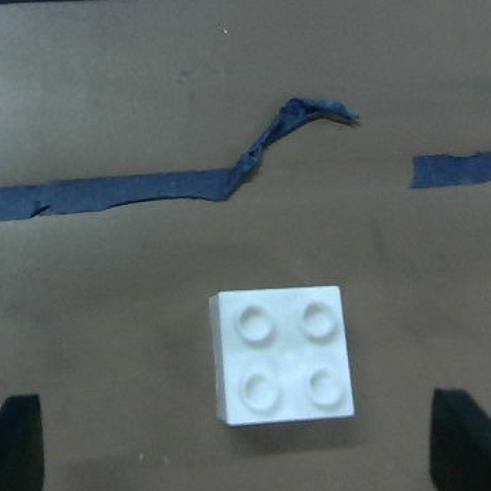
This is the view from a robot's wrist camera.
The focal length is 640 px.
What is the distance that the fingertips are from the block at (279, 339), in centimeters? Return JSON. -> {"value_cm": 2.1}
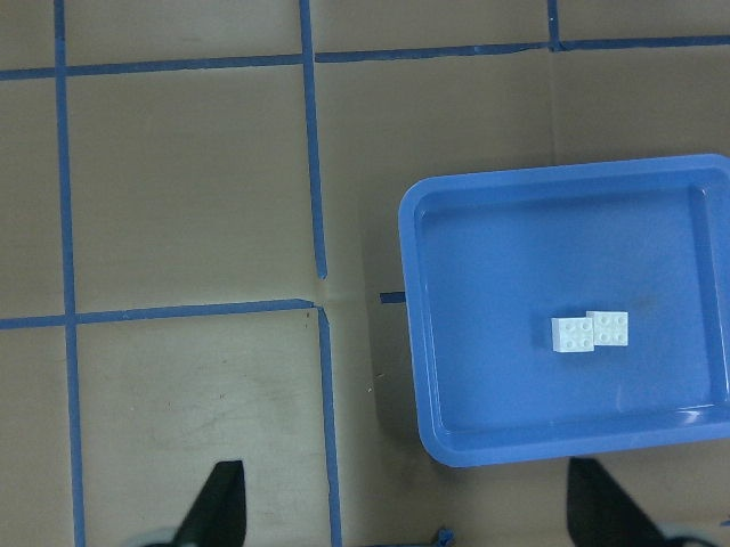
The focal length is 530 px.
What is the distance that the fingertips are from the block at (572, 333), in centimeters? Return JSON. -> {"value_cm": 37.8}
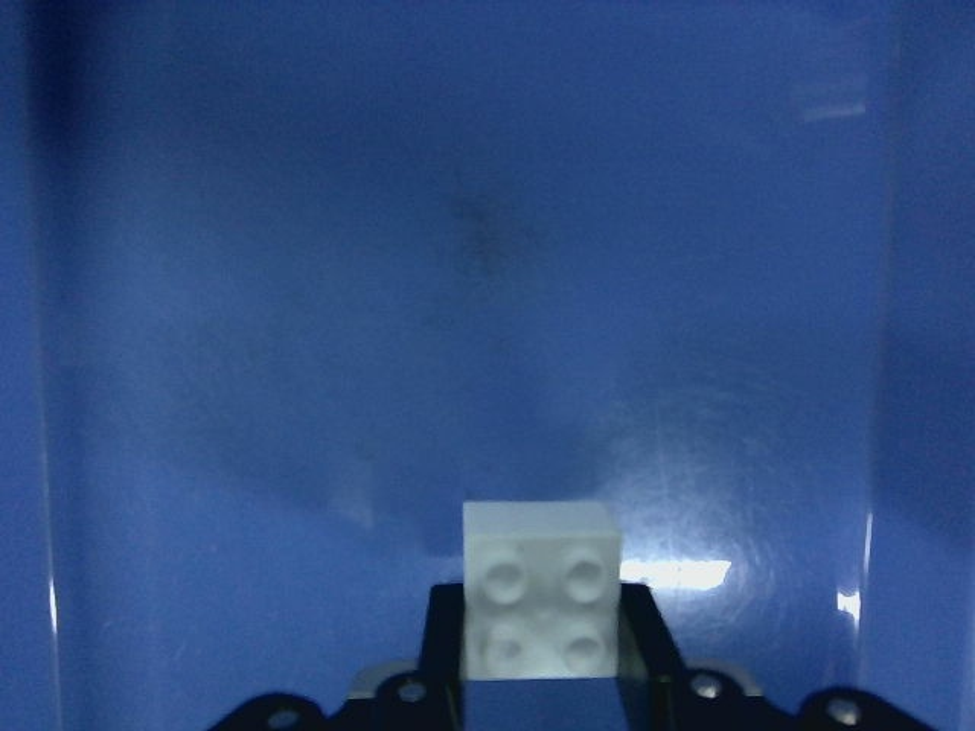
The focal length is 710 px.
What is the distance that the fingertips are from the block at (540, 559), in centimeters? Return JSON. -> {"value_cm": 2.5}
